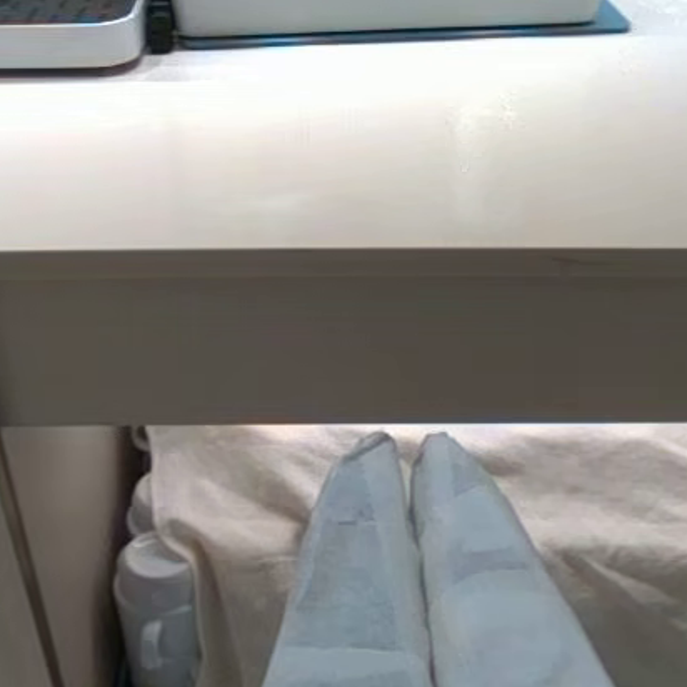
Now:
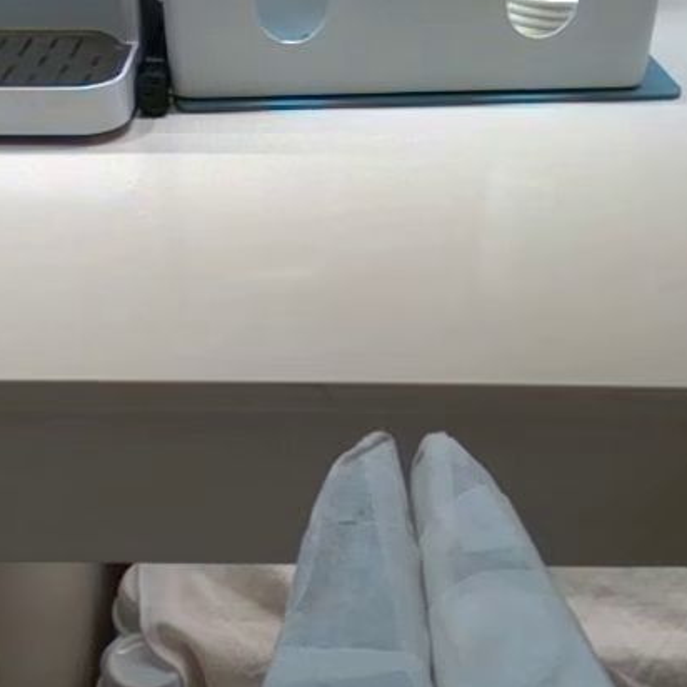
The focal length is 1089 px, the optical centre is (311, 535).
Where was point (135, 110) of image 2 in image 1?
[145, 47]
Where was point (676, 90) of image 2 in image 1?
[626, 25]
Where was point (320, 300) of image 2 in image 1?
[308, 191]
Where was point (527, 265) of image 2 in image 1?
[486, 163]
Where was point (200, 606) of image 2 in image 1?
[208, 505]
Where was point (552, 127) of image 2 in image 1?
[514, 56]
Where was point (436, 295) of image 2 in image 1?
[406, 186]
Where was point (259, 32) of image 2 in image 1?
out of view
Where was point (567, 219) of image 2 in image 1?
[523, 127]
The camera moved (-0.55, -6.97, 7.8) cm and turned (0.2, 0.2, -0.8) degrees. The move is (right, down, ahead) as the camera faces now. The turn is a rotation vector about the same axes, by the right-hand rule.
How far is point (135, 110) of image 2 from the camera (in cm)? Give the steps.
Same point in image 1: (145, 47)
Lens distortion: small
Corrected for the turn = (145, 47) rotated by (-0.2, -0.2, 0.8) degrees = (148, 49)
Shift in y = 49 - 110 = -61 px
Pixels from centre = 49 - 535 = -486 px
Depth = (focal length * move down - pixels from centre * move ahead) / shift = (1089 * (-6.97) - (-486) * 7.8) / (-61) = (-7590.33 - (-3790.8)) / (-61) = -3799.53 / (-61) = 62.3 cm
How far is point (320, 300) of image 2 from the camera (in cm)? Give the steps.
Same point in image 1: (308, 191)
Lens distortion: small
Corrected for the turn = (308, 191) rotated by (-0.2, -0.2, 0.8) degrees = (309, 195)
Shift in y = 195 - 300 = -105 px
Pixels from centre = 195 - 535 = -340 px
Depth = (focal length * move down - pixels from centre * move ahead) / shift = (1089 * (-6.97) - (-340) * 7.8) / (-105) = (-7590.33 - (-2652)) / (-105) = -4938.33 / (-105) = 47.0 cm
